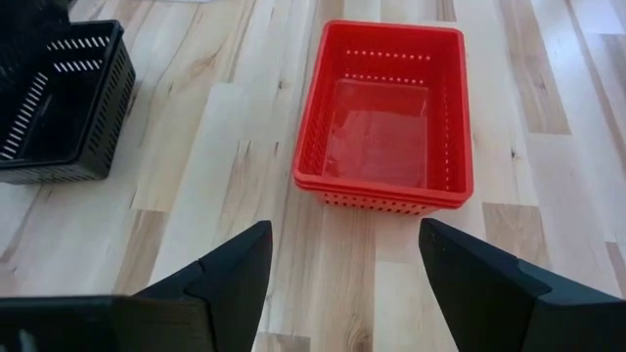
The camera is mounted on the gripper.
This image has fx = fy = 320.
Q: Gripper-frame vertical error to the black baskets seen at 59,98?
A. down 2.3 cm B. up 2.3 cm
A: B
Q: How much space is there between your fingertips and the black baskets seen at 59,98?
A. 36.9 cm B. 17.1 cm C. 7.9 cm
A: A
